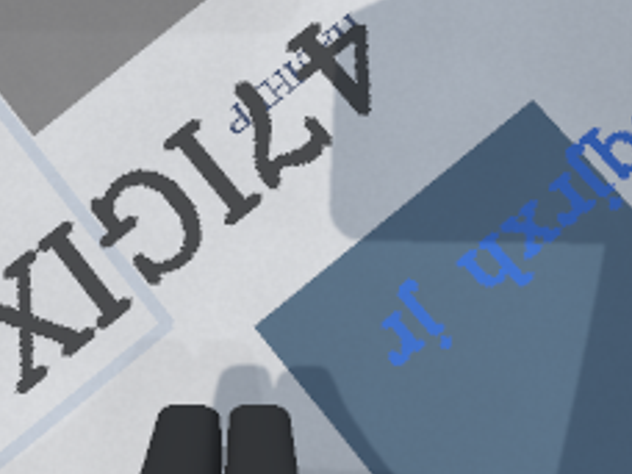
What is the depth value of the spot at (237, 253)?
Maybe 5.9 in.
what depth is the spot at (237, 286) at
The camera is 5.9 in from the spot at (237, 286).
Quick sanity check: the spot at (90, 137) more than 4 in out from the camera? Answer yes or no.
Yes
